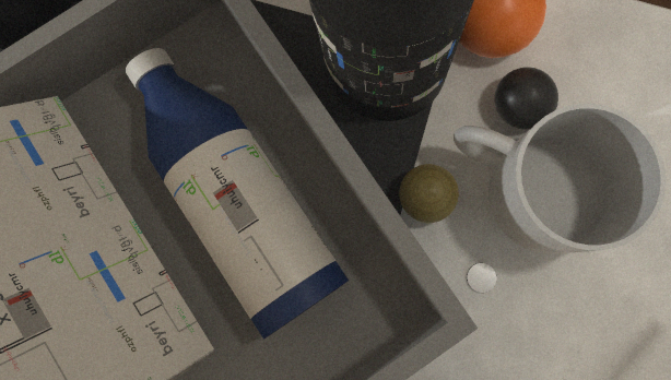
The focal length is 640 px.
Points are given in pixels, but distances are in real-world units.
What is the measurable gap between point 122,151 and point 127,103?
1.39 inches

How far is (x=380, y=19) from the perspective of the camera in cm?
26.8

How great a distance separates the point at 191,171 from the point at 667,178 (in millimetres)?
325

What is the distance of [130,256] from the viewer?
0.403 m

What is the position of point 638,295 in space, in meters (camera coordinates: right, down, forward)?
(0.208, 0.072, 0.431)

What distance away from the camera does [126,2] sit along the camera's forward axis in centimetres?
40.7

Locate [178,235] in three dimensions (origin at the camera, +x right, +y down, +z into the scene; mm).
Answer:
(-109, 31, 452)

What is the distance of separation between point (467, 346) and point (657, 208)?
0.517 ft

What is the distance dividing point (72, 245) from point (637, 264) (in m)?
0.367

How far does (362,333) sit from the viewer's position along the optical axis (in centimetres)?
43.5

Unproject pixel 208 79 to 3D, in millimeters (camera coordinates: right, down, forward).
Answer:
(-92, -81, 464)

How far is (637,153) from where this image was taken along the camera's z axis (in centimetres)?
37.3

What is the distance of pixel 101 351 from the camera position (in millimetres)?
365

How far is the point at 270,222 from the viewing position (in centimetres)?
38.7

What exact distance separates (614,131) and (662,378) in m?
0.175

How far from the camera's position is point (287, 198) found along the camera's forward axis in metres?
0.405

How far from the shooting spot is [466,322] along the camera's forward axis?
1.187ft
